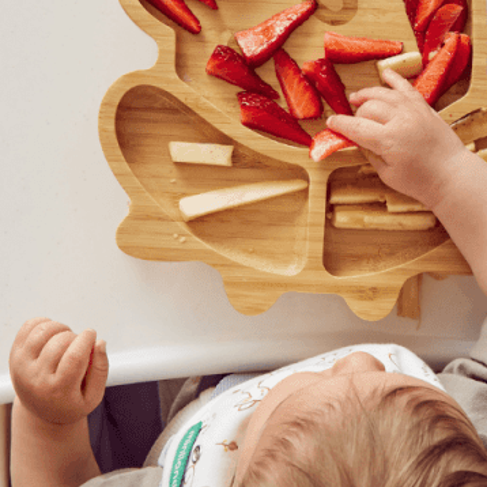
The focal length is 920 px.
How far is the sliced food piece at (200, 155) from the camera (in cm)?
68.6
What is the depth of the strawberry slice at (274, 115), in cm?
68.4
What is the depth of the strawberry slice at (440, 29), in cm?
68.2
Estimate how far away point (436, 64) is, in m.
0.681
